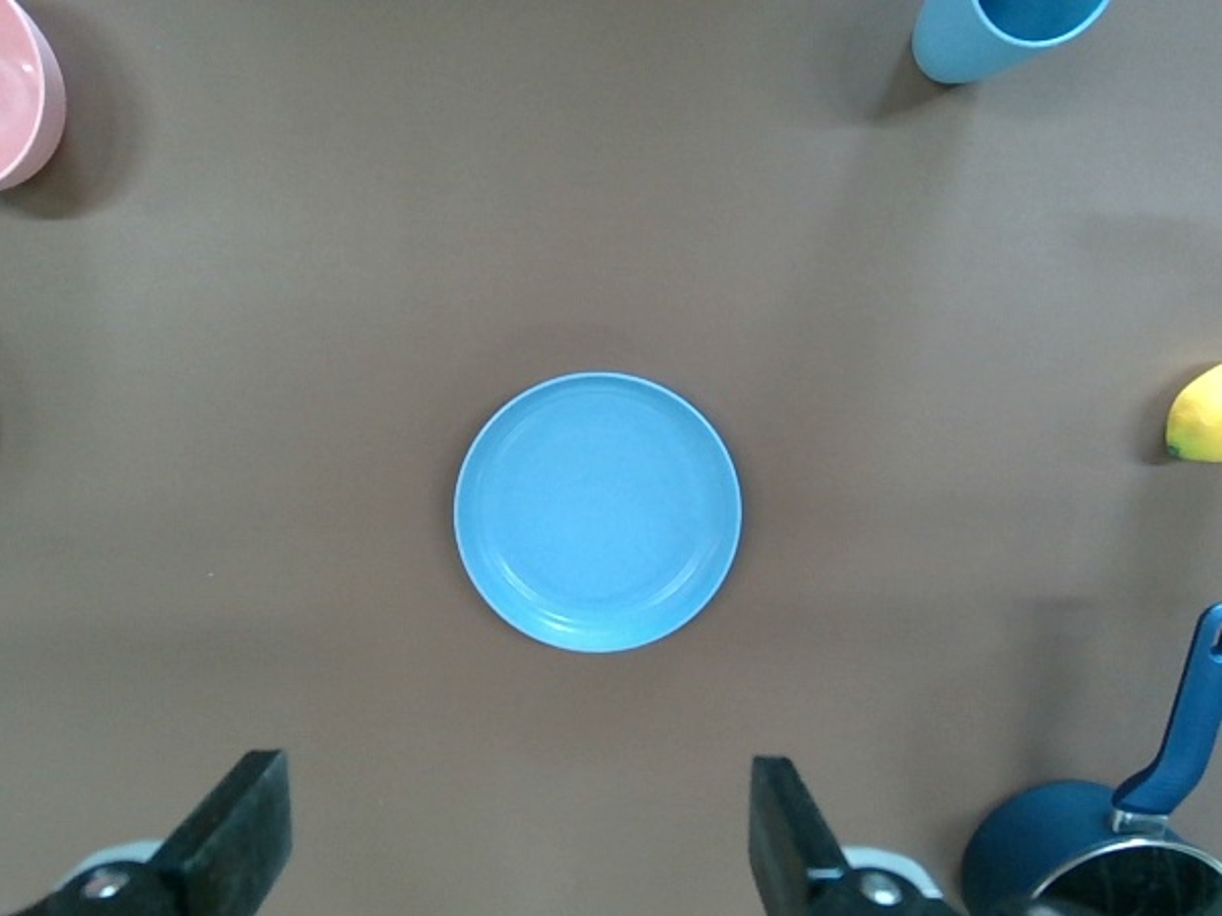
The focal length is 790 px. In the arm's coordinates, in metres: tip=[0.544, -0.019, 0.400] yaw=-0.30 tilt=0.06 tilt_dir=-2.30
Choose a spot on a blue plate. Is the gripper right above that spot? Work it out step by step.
Blue plate: pixel (598, 487)
Going straight down, the gripper lands at: (570, 480)
Gap right in the image ≈ 0.019 m
Gap up in the image ≈ -0.005 m
Image right, in the arm's axes = (cos(yaw), sin(yaw)) = (cos(-0.30), sin(-0.30)) = (0.955, -0.296)
Image up, in the arm's axes = (-sin(yaw), cos(yaw)) = (0.296, 0.955)
Move = gap right × image right + gap up × image up = 0.019 × (0.955, -0.296) + (-0.005) × (0.296, 0.955) = (0.017, -0.010) m
Goal = tip + move = (0.544, -0.019) + (0.017, -0.010) = (0.561, -0.029) m
Distance to move = √(0.017² + (-0.010)²) = 0.01972 m
Lined up (within 0.02 m)? 0.01972 < 0.02, so yes
